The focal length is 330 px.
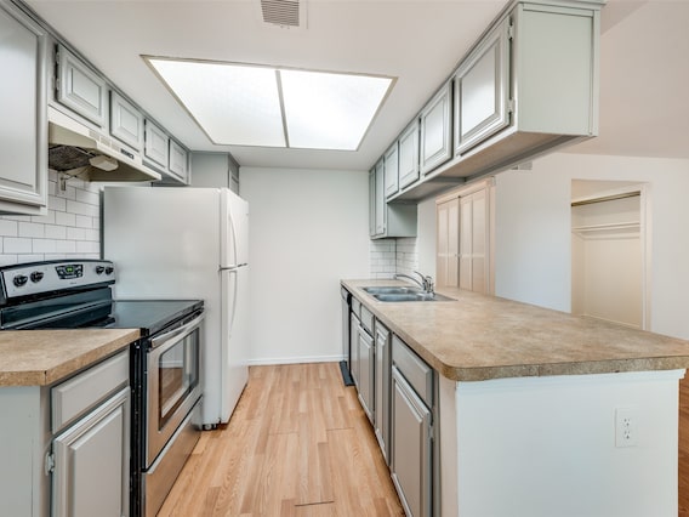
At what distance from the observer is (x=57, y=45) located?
1546 mm

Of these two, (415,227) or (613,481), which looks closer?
(613,481)

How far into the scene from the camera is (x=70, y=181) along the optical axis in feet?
6.62

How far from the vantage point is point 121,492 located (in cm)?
136

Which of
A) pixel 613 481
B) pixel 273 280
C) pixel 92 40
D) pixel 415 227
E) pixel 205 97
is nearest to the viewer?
pixel 613 481

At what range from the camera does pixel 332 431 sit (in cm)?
234

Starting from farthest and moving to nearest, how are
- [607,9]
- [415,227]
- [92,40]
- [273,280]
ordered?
[273,280], [415,227], [92,40], [607,9]

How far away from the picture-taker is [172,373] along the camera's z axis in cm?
185

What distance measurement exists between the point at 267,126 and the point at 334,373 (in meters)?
2.46

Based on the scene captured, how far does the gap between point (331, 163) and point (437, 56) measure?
2047 millimetres

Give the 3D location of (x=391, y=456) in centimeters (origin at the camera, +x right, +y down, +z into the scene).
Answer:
(24, 103, 173)

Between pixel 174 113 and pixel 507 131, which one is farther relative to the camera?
pixel 174 113

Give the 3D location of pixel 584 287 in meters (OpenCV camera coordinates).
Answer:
(4.35, 0.52, 5.97)

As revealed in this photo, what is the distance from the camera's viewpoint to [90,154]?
5.50 feet

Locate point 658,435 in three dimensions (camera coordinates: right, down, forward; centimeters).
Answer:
(104, 59, 109)

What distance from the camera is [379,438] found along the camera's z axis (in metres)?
2.03

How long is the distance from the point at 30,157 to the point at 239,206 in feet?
4.57

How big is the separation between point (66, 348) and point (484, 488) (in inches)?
56.7

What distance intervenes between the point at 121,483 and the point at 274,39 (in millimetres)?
2015

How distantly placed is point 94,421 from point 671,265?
590cm

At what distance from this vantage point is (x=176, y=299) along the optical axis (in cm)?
230

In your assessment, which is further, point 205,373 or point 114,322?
point 205,373

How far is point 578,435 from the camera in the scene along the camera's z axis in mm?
1068
